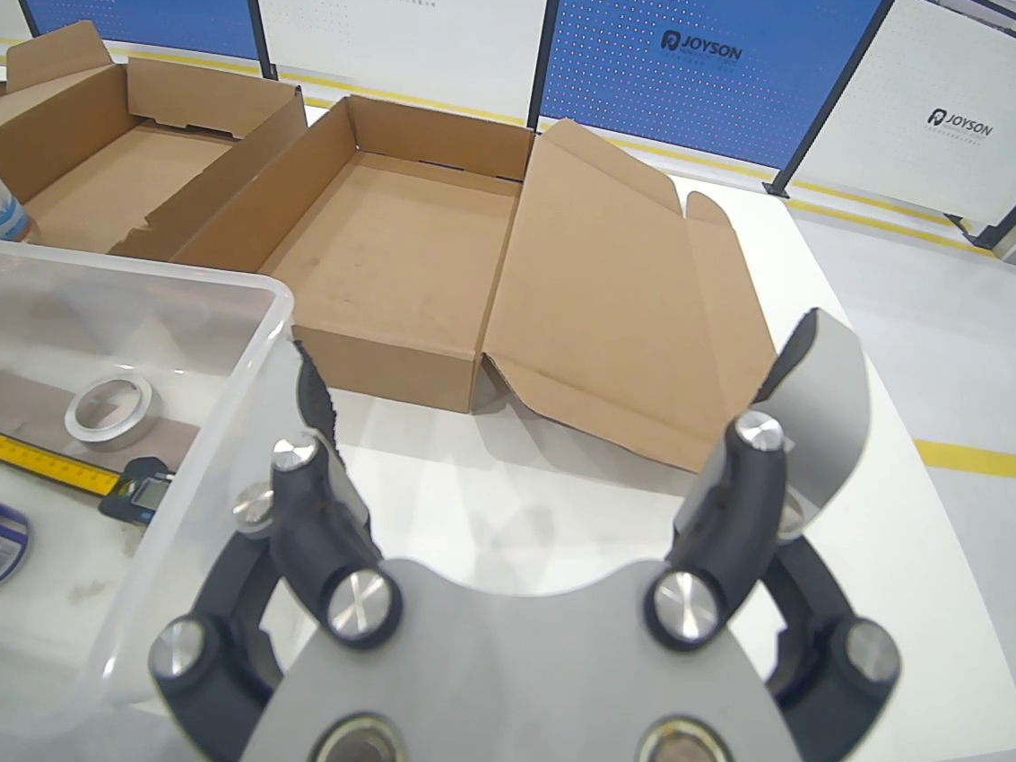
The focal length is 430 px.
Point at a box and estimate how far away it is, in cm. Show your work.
Position in the image: (428, 250)
Endpoints: (228, 202), (766, 327)
Size in pixels = √((766 − 228)² + (327 − 202)²) = 552 px
Actual size ≈ 48.3 cm
Depth = focal length × actual size / size in pixels = 430 × 48.3 / 552 = 37.6 cm
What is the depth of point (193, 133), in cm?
47.4
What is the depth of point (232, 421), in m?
0.183
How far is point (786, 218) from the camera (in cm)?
57.3
